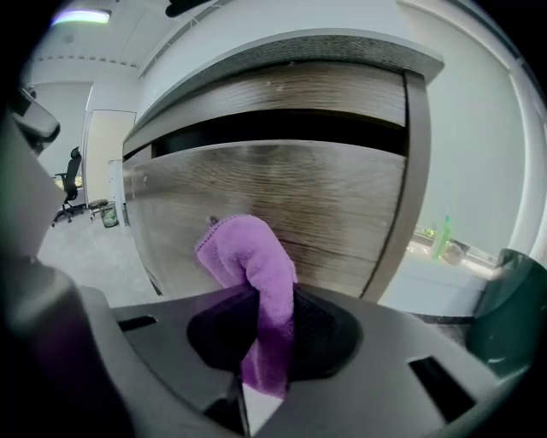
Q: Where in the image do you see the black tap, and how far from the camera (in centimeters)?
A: The camera can't see the black tap from here.
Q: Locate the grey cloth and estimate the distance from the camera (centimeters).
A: There isn't a grey cloth in this view.
